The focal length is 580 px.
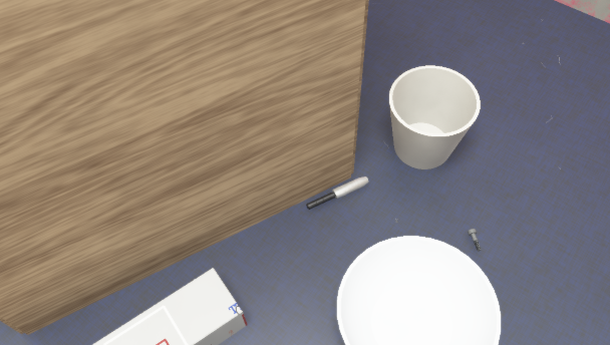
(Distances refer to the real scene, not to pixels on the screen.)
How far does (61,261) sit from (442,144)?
1.118 ft

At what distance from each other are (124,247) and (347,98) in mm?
220

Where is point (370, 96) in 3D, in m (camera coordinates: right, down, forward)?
(0.072, -0.083, 0.640)

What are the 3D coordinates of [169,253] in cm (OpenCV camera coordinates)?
(-12.3, 7.3, 52.3)

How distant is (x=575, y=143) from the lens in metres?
0.602

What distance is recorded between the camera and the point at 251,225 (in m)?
0.560

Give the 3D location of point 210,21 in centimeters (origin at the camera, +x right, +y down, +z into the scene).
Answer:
(-5.5, -8.7, 33.7)

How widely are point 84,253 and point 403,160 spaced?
31.4 cm

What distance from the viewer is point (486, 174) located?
58.6 cm

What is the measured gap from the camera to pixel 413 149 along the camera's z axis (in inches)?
21.89

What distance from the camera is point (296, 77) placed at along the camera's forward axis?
0.418 metres

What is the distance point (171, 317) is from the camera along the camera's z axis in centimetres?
47.8

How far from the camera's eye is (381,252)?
0.508 meters

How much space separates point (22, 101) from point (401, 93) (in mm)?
359

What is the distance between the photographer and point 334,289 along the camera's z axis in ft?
1.728

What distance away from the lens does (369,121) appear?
0.623 m
